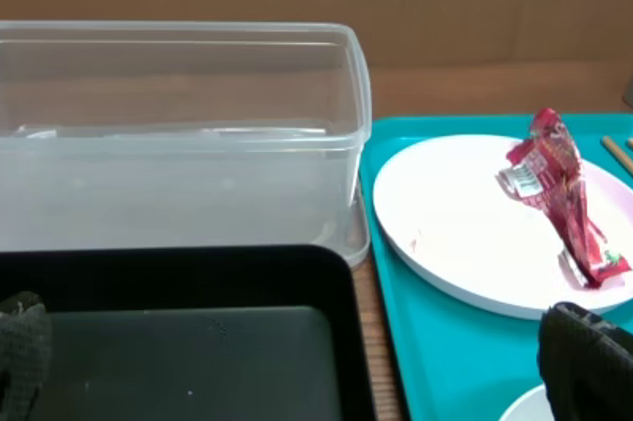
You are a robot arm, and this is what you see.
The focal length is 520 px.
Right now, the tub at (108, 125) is 41.7 cm from the gripper tips.
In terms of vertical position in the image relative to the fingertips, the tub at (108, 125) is further up.
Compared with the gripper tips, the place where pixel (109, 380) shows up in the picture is lower.
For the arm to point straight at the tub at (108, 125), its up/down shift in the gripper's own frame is 12.3 cm down.
